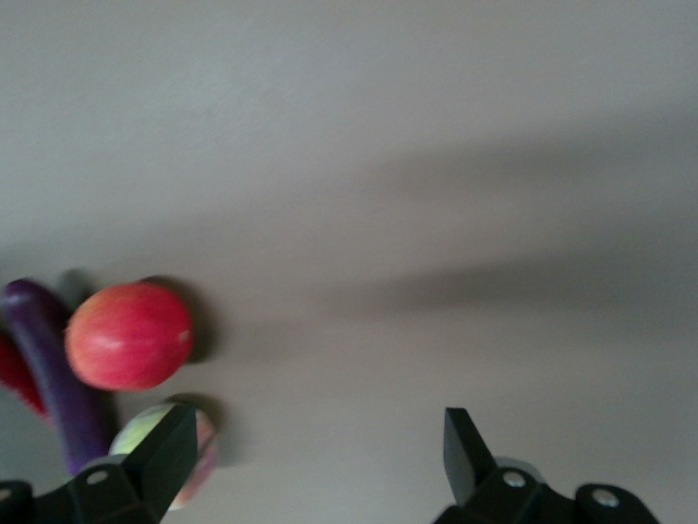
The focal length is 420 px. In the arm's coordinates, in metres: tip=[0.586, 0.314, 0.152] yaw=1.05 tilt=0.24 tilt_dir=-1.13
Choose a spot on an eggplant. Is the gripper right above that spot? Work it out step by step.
Eggplant: pixel (37, 317)
Where the gripper would land: (363, 281)
Error right in the picture ~ -0.235 m
Error up in the picture ~ -0.022 m
Picture right, in the arm's axes = (cos(yaw), sin(yaw)) = (cos(1.05), sin(1.05)) = (0.498, 0.867)
Picture up, in the arm's axes = (-sin(yaw), cos(yaw)) = (-0.867, 0.498)
Move = error right * picture right + error up * picture up = -0.235 * (0.498, 0.867) + (-0.022) * (-0.867, 0.498) = (-0.098, -0.215) m
New position = tip + move = (0.586, 0.314) + (-0.098, -0.215) = (0.488, 0.099) m
Distance to move = sqrt((-0.098)**2 + (-0.215)**2) = 0.236 m
Lined up (within 0.02 m)? 0.236 >= 0.02, so no
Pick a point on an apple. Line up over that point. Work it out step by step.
Apple: pixel (129, 333)
Where the gripper would land: (363, 281)
Error right in the picture ~ -0.148 m
Error up in the picture ~ -0.021 m
Picture right, in the arm's axes = (cos(yaw), sin(yaw)) = (cos(1.05), sin(1.05)) = (0.498, 0.867)
Picture up, in the arm's axes = (-sin(yaw), cos(yaw)) = (-0.867, 0.498)
Move = error right * picture right + error up * picture up = -0.148 * (0.498, 0.867) + (-0.021) * (-0.867, 0.498) = (-0.055, -0.139) m
New position = tip + move = (0.586, 0.314) + (-0.055, -0.139) = (0.531, 0.175) m
Distance to move = sqrt((-0.055)**2 + (-0.139)**2) = 0.149 m
Lined up before the move (within 0.02 m)? 0.149 >= 0.02, so no
